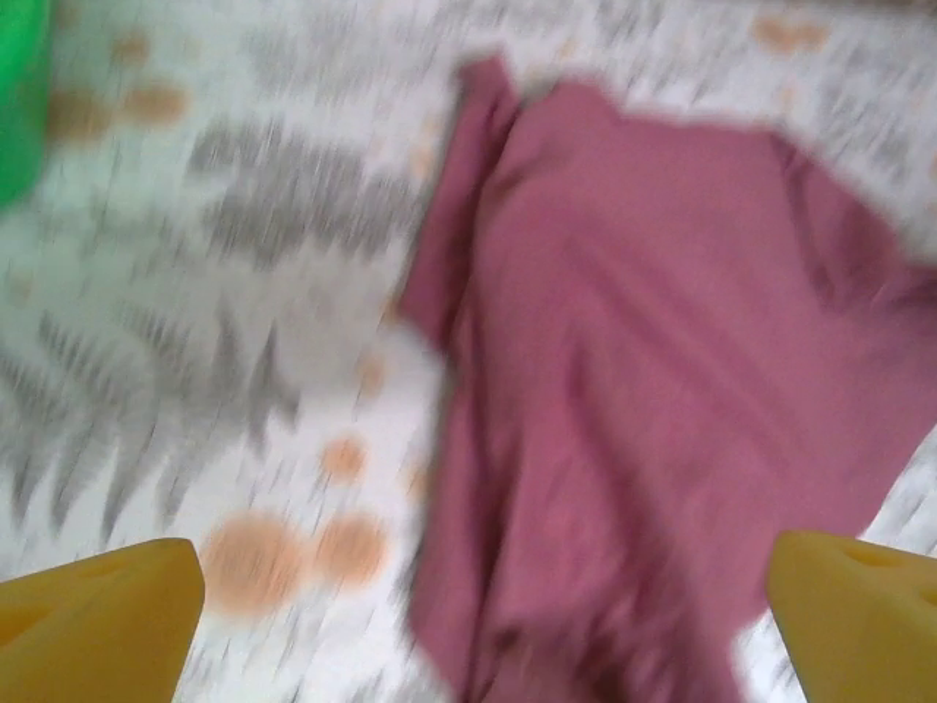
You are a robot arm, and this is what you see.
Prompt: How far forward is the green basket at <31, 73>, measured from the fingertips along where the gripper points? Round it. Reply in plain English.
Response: The along-axis distance from the fingertips to the green basket at <31, 73> works out to 0.15 meters.

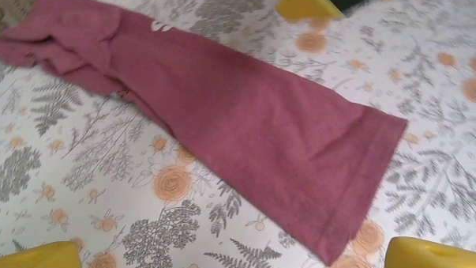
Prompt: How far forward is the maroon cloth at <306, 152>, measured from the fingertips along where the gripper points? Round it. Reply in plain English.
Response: The along-axis distance from the fingertips to the maroon cloth at <306, 152> works out to 0.22 meters.

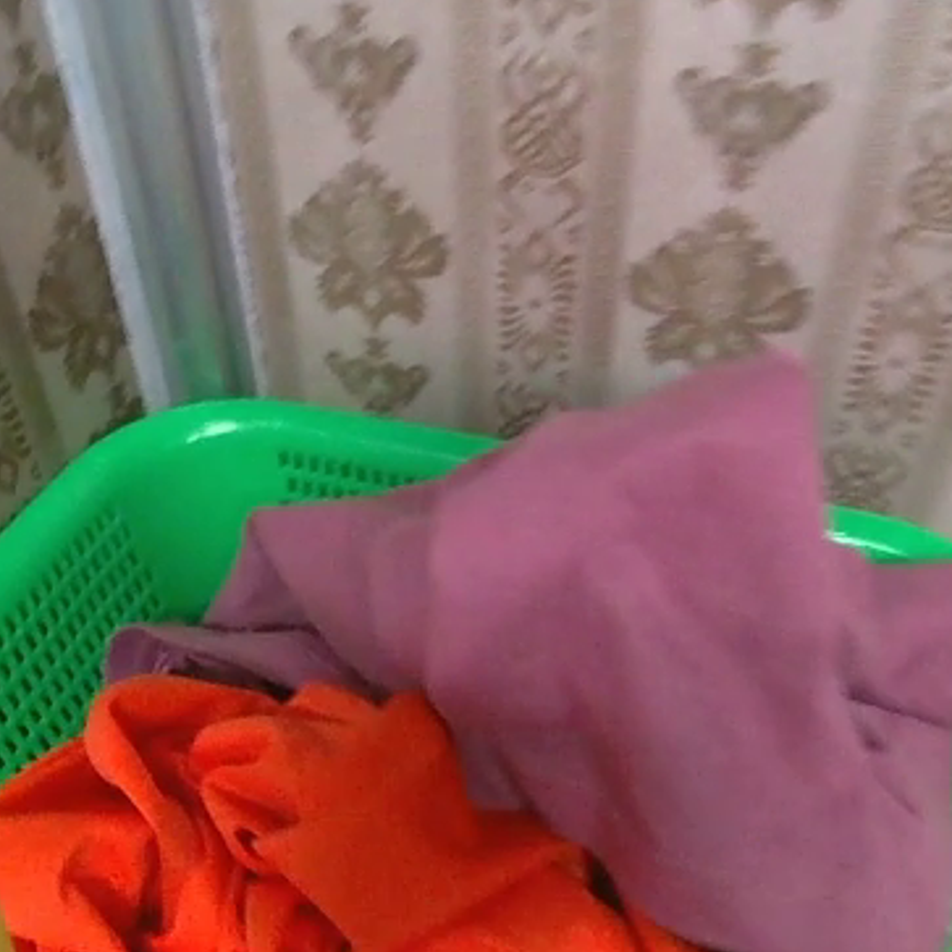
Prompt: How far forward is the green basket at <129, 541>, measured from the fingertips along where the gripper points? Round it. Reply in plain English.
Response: The along-axis distance from the fingertips to the green basket at <129, 541> works out to 0.31 meters.

